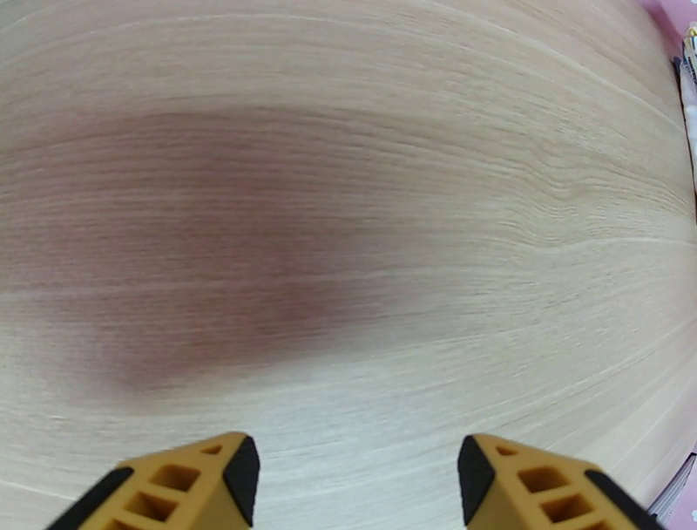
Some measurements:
If I'm looking through this camera, how far away is point (x=612, y=230), in cm? A rough figure will do. Spell it out. -> Eighteen centimetres
Would you say point (x=57, y=216) lies more than 20 centimetres from where the camera is? Write 1 for yes and 0 for no. -> 0
Tell which is farther away: point (x=635, y=126) or point (x=470, y=308). -> Point (x=635, y=126)
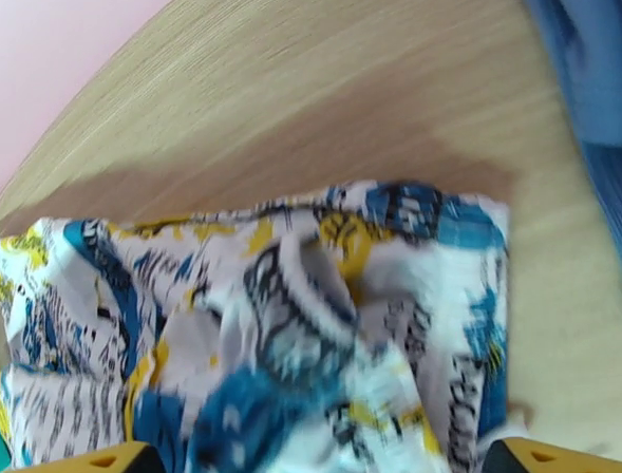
If I'm looking through this camera, how far away is point (x=403, y=429), in cm? A rough figure will do. Spell it out. -> Fourteen centimetres
Would you say point (x=262, y=428) lies more than 24 centimetres from where the camera is? Write 1 for yes and 0 for no. -> 0
Tell which is farther away: point (x=460, y=303) or point (x=374, y=46). -> Point (x=374, y=46)
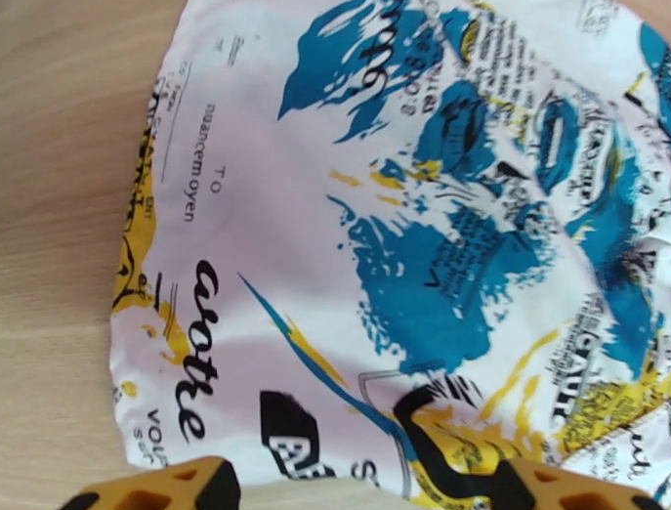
If I'm looking through this camera, how far away is point (x=179, y=36), in cm? A rough figure will do. Spell it out. -> Sixteen centimetres
Would you say point (x=558, y=302) lies more than 7 centimetres from where the camera is? Write 1 for yes and 0 for no. -> 1
Tell which is farther away: point (x=355, y=387) or point (x=195, y=467). -> Point (x=355, y=387)
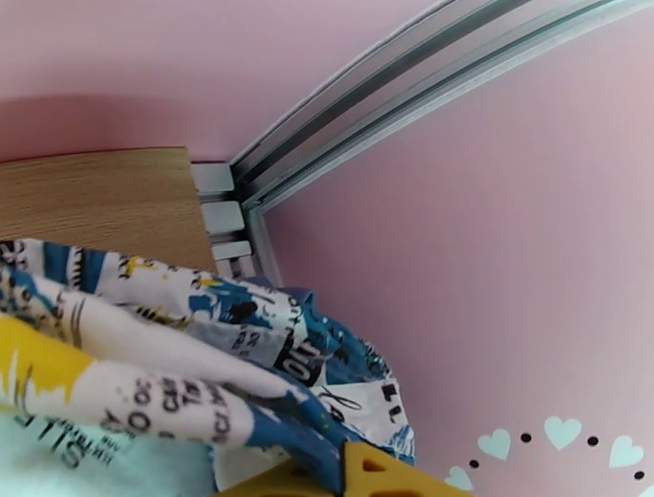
If I'm looking through this camera, how far away is point (x=15, y=255), in cm? A rough figure will do. Spell it out. -> Ten centimetres
Would you say point (x=63, y=101) lies more than 34 centimetres from where the camera is? Write 1 for yes and 0 for no. -> 0
Tell which is farther away: point (x=371, y=40) or point (x=215, y=134). -> Point (x=215, y=134)
